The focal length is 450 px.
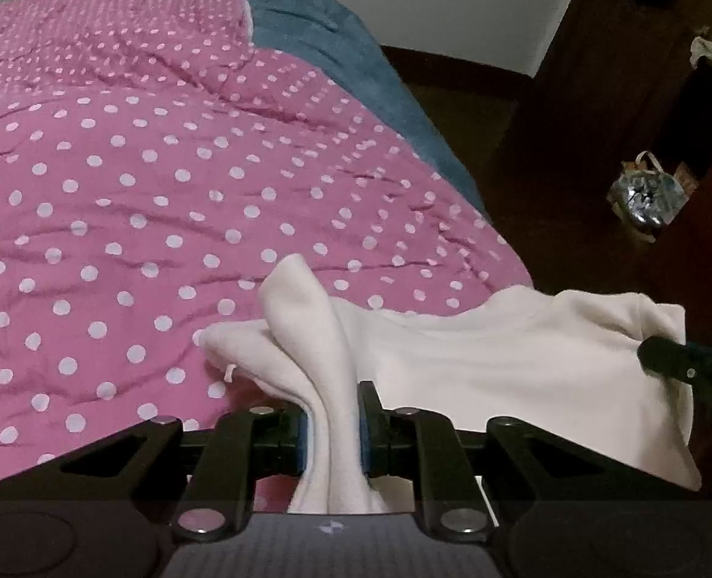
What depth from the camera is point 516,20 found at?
213.1 centimetres

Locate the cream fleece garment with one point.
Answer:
(513, 372)

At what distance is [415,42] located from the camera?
6.912 feet

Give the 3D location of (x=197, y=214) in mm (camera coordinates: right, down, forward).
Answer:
(-97, -46, 263)

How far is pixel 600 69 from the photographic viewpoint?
192.7 cm

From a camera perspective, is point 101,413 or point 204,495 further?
point 101,413

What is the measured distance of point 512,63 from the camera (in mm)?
2376

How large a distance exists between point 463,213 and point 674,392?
0.261m

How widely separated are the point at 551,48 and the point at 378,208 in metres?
2.603

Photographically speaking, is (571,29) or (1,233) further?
(571,29)

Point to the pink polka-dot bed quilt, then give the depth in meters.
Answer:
(59,160), 0.227 meters

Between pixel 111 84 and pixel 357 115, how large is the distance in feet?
0.973

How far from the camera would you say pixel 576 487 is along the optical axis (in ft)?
0.221

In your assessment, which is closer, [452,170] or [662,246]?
[452,170]

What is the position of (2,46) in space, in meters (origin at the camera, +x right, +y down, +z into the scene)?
(-0.559, -0.390, 0.472)

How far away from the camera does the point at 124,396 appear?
195 millimetres

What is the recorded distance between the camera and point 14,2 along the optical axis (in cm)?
60.4

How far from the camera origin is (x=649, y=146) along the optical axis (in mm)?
1725

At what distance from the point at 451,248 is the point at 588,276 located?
1.322 m
